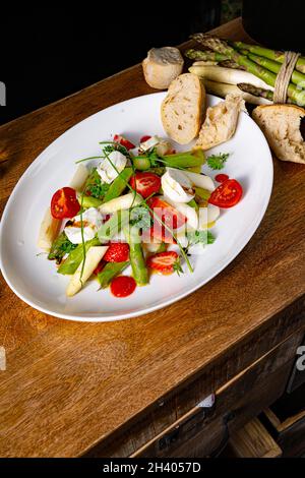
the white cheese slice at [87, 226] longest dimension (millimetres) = 42
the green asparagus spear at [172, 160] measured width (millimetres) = 14
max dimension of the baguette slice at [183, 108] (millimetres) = 82
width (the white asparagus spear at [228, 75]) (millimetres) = 18
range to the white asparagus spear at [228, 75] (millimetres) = 1010
